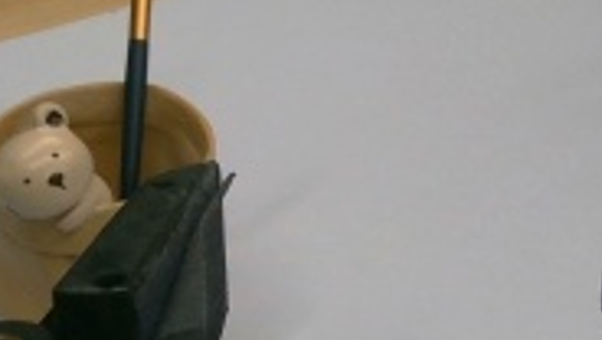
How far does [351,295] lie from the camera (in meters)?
0.32

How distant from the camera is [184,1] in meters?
0.48

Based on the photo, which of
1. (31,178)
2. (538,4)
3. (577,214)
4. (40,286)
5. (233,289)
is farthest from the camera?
(538,4)

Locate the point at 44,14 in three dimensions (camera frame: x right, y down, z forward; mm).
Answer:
(-168, -102, 481)

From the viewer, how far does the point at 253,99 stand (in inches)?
16.13

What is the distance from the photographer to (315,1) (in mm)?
503

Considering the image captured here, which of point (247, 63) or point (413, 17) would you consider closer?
point (247, 63)

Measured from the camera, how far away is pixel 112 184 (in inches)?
11.76

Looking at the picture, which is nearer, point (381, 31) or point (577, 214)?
point (577, 214)

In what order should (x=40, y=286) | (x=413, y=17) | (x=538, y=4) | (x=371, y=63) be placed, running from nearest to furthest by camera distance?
(x=40, y=286) < (x=371, y=63) < (x=413, y=17) < (x=538, y=4)

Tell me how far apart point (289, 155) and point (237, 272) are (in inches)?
3.39

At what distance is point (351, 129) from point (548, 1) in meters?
0.26

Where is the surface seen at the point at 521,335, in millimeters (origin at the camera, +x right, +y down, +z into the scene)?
(99, 74, 312)

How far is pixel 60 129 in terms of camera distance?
0.21 m

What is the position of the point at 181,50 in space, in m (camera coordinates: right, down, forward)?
(-0.071, -0.072, 0.435)

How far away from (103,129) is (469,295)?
0.581 ft

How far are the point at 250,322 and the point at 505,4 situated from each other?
36.3 centimetres

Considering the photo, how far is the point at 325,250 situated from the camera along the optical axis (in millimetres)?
333

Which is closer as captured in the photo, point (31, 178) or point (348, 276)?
point (31, 178)

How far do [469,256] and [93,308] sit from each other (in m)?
0.29

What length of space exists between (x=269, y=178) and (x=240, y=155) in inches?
0.86

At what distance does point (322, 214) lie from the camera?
350 mm

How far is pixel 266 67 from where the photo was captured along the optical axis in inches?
17.14
